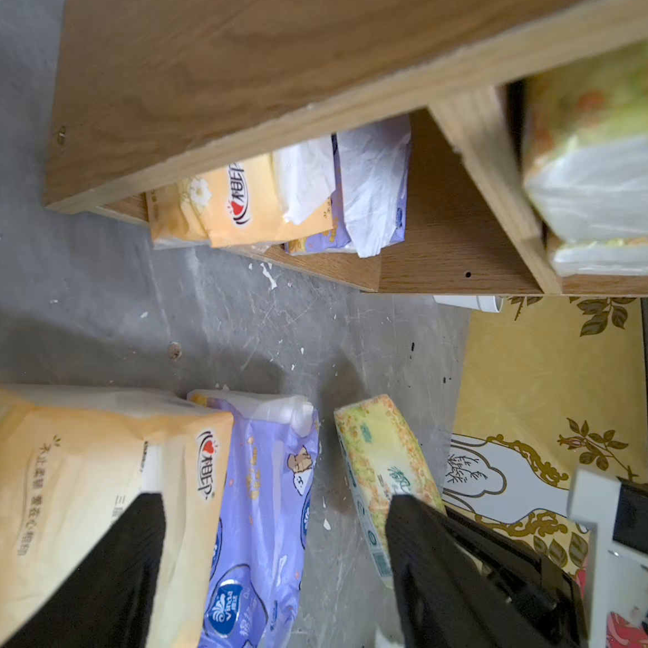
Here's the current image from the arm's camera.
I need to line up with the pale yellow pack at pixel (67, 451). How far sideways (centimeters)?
left by 7.0 cm

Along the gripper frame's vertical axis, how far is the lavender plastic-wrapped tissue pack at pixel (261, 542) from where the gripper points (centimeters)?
down by 11.3 cm

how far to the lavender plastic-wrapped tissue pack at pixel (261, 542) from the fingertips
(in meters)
~0.130 m

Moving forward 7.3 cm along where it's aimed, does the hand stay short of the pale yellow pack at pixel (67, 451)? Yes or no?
no

